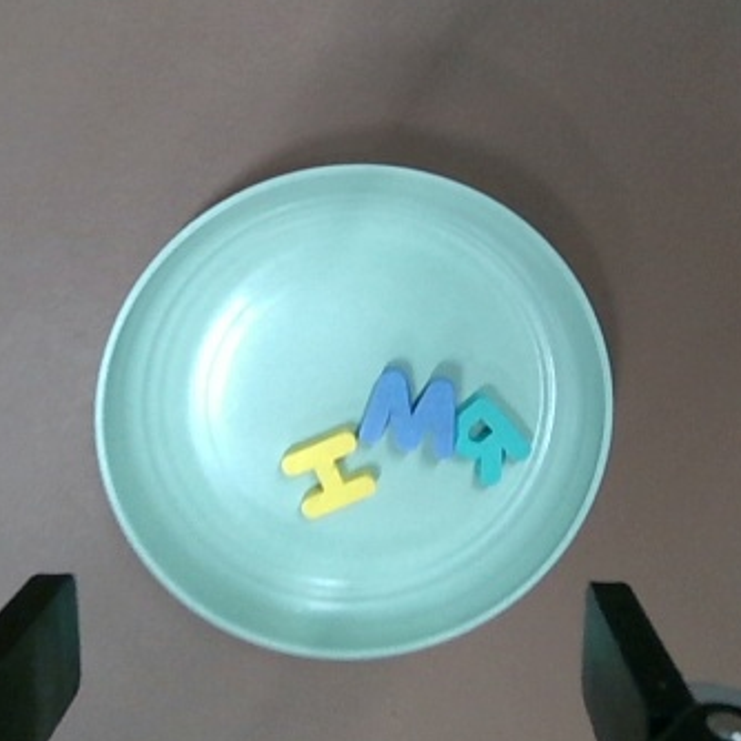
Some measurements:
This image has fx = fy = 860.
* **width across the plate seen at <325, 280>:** 0.198 metres.
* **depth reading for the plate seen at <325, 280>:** 0.340 metres.
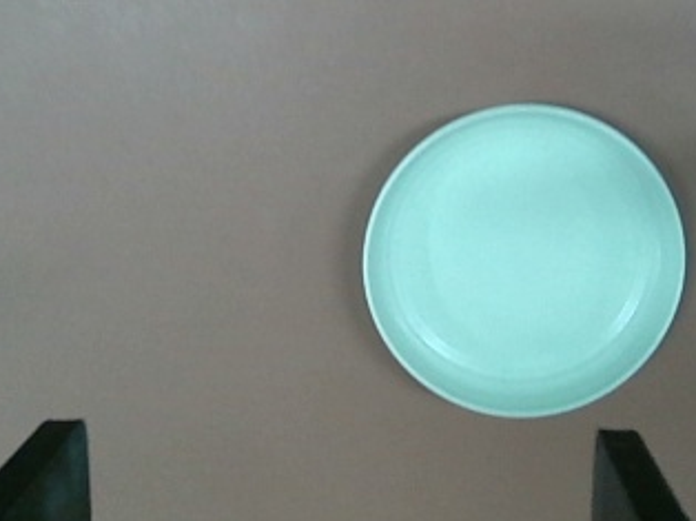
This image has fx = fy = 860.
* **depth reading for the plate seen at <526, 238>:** 0.555 metres.
